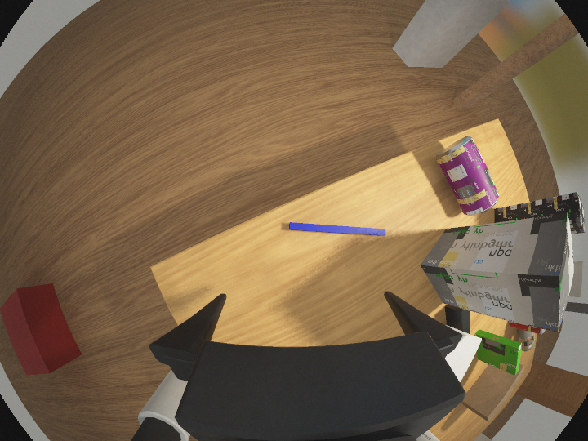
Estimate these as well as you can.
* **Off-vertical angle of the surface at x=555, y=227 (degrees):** 0
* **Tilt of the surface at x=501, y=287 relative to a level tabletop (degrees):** 90
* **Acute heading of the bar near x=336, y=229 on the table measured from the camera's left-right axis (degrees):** 3
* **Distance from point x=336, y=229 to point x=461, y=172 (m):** 0.209
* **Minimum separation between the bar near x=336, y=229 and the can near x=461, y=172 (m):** 0.143
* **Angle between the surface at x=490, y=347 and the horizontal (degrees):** 90
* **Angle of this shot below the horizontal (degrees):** 81
